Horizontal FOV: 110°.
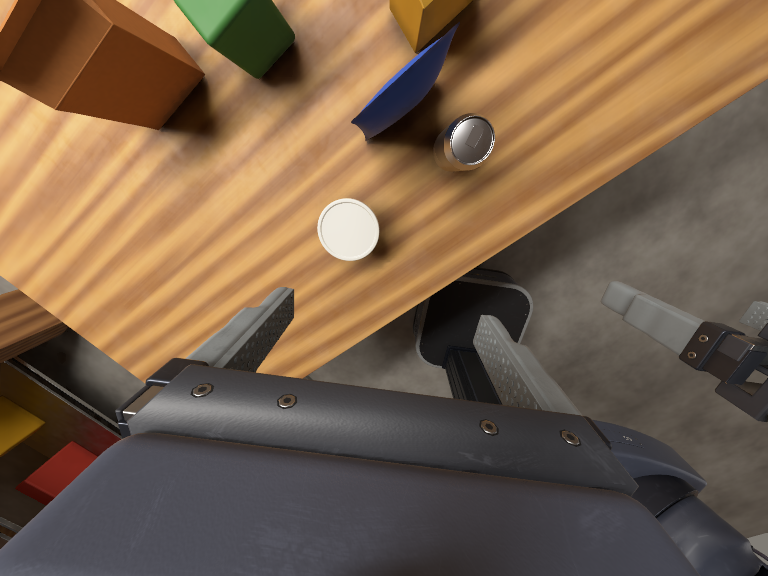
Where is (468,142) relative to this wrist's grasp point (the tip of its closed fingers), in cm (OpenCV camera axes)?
(10.7, -20.4, 18.4)

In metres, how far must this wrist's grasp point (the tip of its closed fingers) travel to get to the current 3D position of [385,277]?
0.396

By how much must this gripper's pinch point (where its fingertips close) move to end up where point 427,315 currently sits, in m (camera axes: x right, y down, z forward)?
(0.193, 0.106, 1.043)

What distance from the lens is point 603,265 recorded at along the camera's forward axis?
1350 millimetres

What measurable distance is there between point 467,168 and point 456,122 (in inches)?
2.27

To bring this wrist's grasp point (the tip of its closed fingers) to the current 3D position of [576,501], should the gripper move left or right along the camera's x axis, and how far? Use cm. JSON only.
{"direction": "right", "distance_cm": 3.6}

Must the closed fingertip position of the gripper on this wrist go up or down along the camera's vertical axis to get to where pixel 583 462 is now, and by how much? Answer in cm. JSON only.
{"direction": "down", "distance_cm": 2.3}

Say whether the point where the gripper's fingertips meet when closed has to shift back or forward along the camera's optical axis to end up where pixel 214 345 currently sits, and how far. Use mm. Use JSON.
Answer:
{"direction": "back", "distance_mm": 62}

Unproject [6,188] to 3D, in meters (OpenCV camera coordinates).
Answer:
(-0.716, -0.189, 0.512)

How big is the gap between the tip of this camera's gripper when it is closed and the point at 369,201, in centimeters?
38.3

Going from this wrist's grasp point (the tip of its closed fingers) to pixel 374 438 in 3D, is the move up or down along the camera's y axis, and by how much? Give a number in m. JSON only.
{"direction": "down", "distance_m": 0.017}

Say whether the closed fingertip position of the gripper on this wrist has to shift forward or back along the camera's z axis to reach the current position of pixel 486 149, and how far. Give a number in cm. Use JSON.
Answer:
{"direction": "forward", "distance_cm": 18.7}

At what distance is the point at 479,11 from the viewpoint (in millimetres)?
394

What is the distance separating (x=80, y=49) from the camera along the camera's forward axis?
0.295 m

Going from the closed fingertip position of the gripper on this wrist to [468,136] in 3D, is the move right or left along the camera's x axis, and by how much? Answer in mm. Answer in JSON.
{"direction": "right", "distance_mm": 107}

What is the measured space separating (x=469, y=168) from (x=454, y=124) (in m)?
0.058

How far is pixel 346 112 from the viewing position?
448mm

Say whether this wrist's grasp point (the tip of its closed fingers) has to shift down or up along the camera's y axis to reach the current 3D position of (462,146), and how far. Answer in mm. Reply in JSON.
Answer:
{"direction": "up", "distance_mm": 200}

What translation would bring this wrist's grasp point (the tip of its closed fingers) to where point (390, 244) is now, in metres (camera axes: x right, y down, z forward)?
(0.012, -0.102, 0.368)

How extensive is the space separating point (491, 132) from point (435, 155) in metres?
0.110
